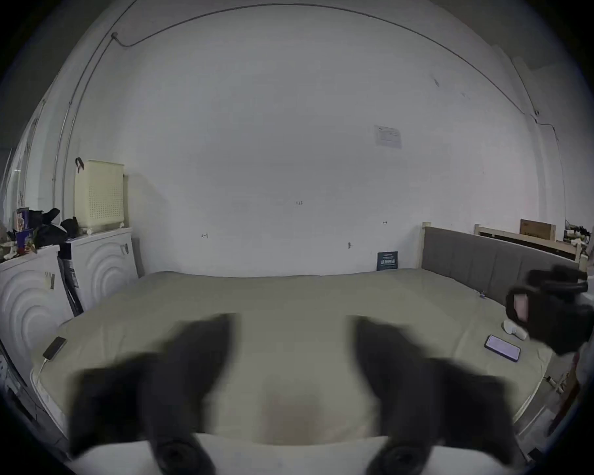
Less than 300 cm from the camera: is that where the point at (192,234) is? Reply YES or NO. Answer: YES
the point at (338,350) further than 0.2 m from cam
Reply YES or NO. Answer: YES
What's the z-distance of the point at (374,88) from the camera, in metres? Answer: Approx. 1.05 m
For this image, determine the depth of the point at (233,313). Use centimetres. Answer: Approx. 69 cm
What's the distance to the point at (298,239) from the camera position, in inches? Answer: Approx. 47 in
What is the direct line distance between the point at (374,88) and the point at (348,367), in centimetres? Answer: Approx. 170 cm
